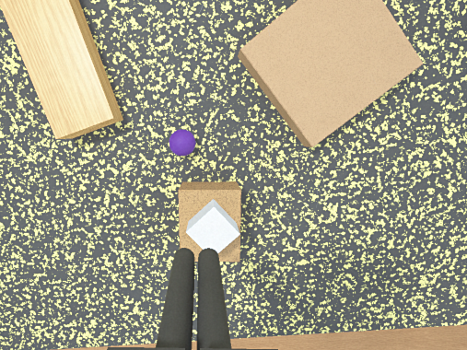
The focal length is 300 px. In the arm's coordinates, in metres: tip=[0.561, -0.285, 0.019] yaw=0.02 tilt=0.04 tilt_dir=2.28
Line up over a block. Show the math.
Block: at (212, 227)
Going straight down, the gripper lands at: (200, 224)
Gap right in the image ≈ 0.010 m
Gap up in the image ≈ -0.003 m
Image right, in the arm's axes = (cos(yaw), sin(yaw)) = (cos(0.02), sin(0.02)) = (1.000, 0.020)
Image up, in the arm's axes = (-sin(yaw), cos(yaw)) = (-0.020, 1.000)
Move = gap right * image right + gap up * image up = 0.010 * (1.000, 0.020) + (-0.003) * (-0.020, 1.000) = (0.010, -0.003) m
New position = tip + move = (0.561, -0.285) + (0.010, -0.003) = (0.571, -0.288) m
Distance to move = sqrt(0.010^2 + (-0.003)^2) = 0.010 m
Lined up before the move (within 0.02 m)? 0.010 < 0.02, so yes
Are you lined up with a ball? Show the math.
Ball: at (181, 142)
Going straight down, the gripper lands at: (200, 224)
Gap right in the image ≈ -0.018 m
Gap up in the image ≈ 0.061 m
Image right, in the arm's axes = (cos(yaw), sin(yaw)) = (cos(0.02), sin(0.02)) = (1.000, 0.020)
Image up, in the arm's axes = (-sin(yaw), cos(yaw)) = (-0.020, 1.000)
Move = gap right * image right + gap up * image up = -0.018 * (1.000, 0.020) + 0.061 * (-0.020, 1.000) = (-0.019, 0.061) m
New position = tip + move = (0.561, -0.285) + (-0.019, 0.061) = (0.542, -0.224) m
Distance to move = sqrt((-0.019)^2 + 0.061^2) = 0.064 m
Lined up (within 0.02 m)? 0.064 >= 0.02, so no
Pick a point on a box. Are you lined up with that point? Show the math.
Box: at (198, 201)
Going straight down, the gripper lands at: (200, 224)
Gap right in the image ≈ -0.002 m
Gap up in the image ≈ 0.011 m
Image right, in the arm's axes = (cos(yaw), sin(yaw)) = (cos(0.02), sin(0.02)) = (1.000, 0.020)
Image up, in the arm's axes = (-sin(yaw), cos(yaw)) = (-0.020, 1.000)
Move = gap right * image right + gap up * image up = -0.002 * (1.000, 0.020) + 0.011 * (-0.020, 1.000) = (-0.002, 0.011) m
New position = tip + move = (0.561, -0.285) + (-0.002, 0.011) = (0.559, -0.274) m
Distance to move = sqrt((-0.002)^2 + 0.011^2) = 0.011 m
Lined up (within 0.02 m)? 0.011 < 0.02, so yes
